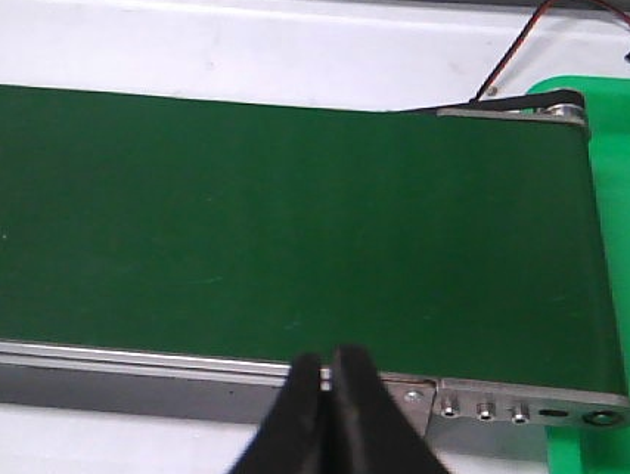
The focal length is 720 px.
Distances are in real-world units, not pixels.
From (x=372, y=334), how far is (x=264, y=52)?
10.64 inches

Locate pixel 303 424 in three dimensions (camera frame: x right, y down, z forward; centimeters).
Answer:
(-0.1, 2.3, 8.9)

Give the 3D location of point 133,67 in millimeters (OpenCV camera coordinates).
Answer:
(-126, -118, 503)

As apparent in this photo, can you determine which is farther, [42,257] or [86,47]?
[86,47]

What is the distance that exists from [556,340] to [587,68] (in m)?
0.26

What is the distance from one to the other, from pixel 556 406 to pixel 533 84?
26.3 cm

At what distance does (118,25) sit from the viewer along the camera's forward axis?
52.6 centimetres

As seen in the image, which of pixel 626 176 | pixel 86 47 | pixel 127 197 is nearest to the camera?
pixel 127 197

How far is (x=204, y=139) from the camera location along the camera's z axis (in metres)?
0.37

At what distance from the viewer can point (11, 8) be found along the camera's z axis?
1.761ft

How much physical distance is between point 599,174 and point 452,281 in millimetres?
171

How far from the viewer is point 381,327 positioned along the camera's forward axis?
1.029ft

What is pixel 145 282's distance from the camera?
1.071ft

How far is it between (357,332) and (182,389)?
0.08m

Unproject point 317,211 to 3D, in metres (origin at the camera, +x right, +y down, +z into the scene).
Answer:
(0.001, -0.012, 0.349)

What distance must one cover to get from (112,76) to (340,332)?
28.2 cm

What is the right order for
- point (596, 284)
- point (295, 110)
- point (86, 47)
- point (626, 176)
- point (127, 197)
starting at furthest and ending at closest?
point (86, 47) > point (626, 176) > point (295, 110) > point (127, 197) > point (596, 284)

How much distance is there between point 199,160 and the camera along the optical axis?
366mm

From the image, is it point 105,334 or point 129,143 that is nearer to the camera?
point 105,334

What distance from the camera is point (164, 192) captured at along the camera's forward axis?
355mm

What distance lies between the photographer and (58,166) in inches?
14.33

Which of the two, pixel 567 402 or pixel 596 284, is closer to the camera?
pixel 567 402

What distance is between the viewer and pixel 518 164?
363mm
